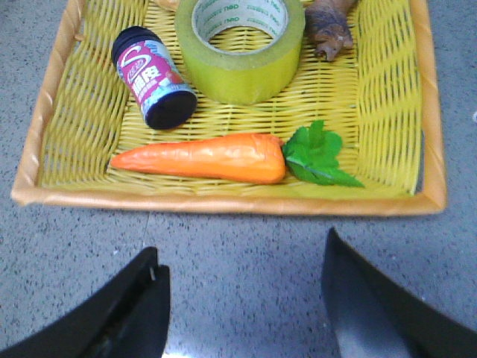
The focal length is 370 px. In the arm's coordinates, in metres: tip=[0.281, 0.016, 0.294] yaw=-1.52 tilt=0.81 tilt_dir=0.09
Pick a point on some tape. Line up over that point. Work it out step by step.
Tape: at (249, 77)
Where the gripper would land: (254, 317)
Error right in the image ~ 0.002 m
Error up in the image ~ 0.177 m
Image right, in the arm's axes = (cos(yaw), sin(yaw)) = (cos(-1.52), sin(-1.52)) = (0.051, -0.999)
Image up, in the arm's axes = (-sin(yaw), cos(yaw)) = (0.999, 0.051)
Move = error right * image right + error up * image up = 0.002 * (0.051, -0.999) + 0.177 * (0.999, 0.051) = (0.177, 0.007) m
New position = tip + move = (0.281, 0.016) + (0.177, 0.007) = (0.458, 0.023) m
Length of the move = sqrt(0.177**2 + 0.007**2) = 0.177 m
Lined up already (within 0.02 m)? 0.177 >= 0.02, so no
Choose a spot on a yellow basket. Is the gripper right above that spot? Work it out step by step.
Yellow basket: at (375, 96)
Where the gripper would land: (254, 317)
Error right in the image ~ 0.108 m
Error up in the image ~ 0.171 m
Image right, in the arm's axes = (cos(yaw), sin(yaw)) = (cos(-1.52), sin(-1.52)) = (0.051, -0.999)
Image up, in the arm's axes = (-sin(yaw), cos(yaw)) = (0.999, 0.051)
Move = error right * image right + error up * image up = 0.108 * (0.051, -0.999) + 0.171 * (0.999, 0.051) = (0.176, -0.099) m
New position = tip + move = (0.281, 0.016) + (0.176, -0.099) = (0.457, -0.083) m
Length of the move = sqrt(0.176**2 + (-0.099)**2) = 0.202 m
Lined up (within 0.02 m)? 0.202 >= 0.02, so no
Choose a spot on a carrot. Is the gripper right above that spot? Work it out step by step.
Carrot: at (241, 156)
Where the gripper would land: (254, 317)
Error right in the image ~ -0.006 m
Error up in the image ~ 0.107 m
Image right, in the arm's axes = (cos(yaw), sin(yaw)) = (cos(-1.52), sin(-1.52)) = (0.051, -0.999)
Image up, in the arm's axes = (-sin(yaw), cos(yaw)) = (0.999, 0.051)
Move = error right * image right + error up * image up = -0.006 * (0.051, -0.999) + 0.107 * (0.999, 0.051) = (0.107, 0.011) m
New position = tip + move = (0.281, 0.016) + (0.107, 0.011) = (0.388, 0.027) m
Length of the move = sqrt(0.107**2 + 0.011**2) = 0.108 m
Lined up (within 0.02 m)? 0.108 >= 0.02, so no
